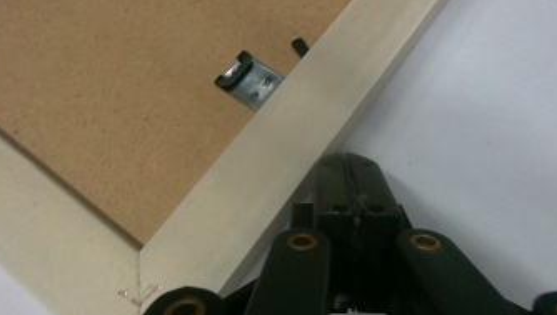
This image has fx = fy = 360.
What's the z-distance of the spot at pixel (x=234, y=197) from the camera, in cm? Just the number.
10.4
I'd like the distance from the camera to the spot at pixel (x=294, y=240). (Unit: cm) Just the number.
7.0
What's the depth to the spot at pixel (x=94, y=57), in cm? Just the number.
14.1
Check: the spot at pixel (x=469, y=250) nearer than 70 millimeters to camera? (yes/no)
no
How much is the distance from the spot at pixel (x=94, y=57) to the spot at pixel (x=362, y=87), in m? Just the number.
0.100
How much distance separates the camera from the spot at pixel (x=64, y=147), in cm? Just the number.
12.9
